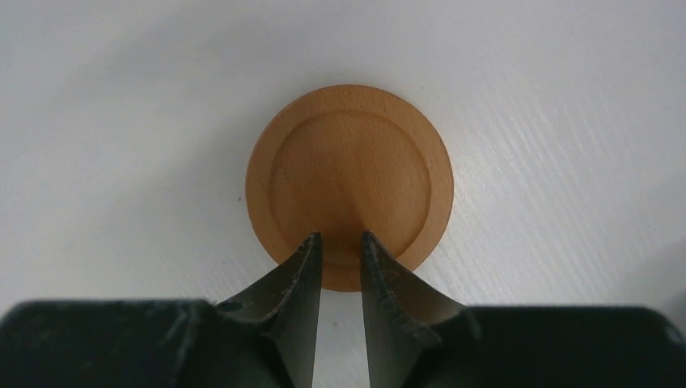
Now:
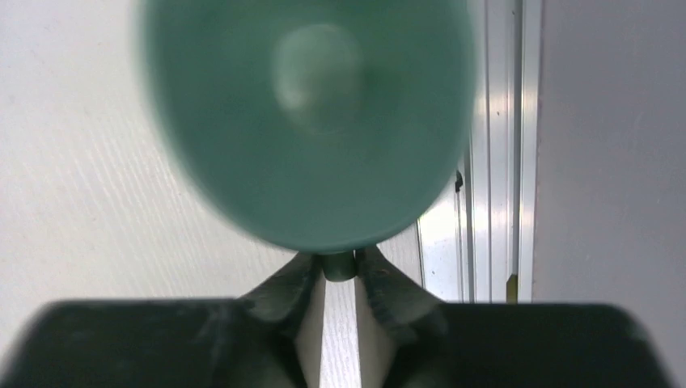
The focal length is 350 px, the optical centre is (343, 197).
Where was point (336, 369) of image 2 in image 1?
out of view
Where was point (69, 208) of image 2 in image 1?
out of view
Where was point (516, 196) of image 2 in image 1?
out of view
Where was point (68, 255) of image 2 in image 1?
out of view
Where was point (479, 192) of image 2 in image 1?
out of view
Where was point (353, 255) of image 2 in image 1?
on the gripper
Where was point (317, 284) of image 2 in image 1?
on the gripper
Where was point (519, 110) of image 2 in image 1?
out of view
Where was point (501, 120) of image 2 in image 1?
out of view
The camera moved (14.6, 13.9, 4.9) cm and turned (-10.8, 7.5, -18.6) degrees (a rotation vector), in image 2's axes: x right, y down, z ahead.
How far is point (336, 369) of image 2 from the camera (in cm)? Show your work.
Same point in image 1: out of view, so can't triangulate
Depth ≈ 19.8 cm
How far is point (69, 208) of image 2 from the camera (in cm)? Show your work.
Same point in image 1: out of view, so can't triangulate
Depth ≈ 16.5 cm
